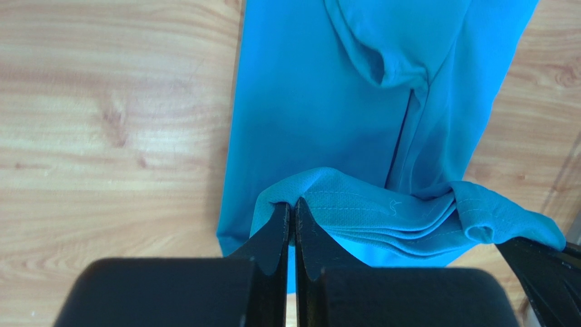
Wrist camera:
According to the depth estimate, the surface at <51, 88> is 7.2 inches from the camera.
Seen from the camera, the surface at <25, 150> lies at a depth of 7.6 inches.
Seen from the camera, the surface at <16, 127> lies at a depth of 7.3 inches.
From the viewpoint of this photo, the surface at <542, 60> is 9.8 inches away.
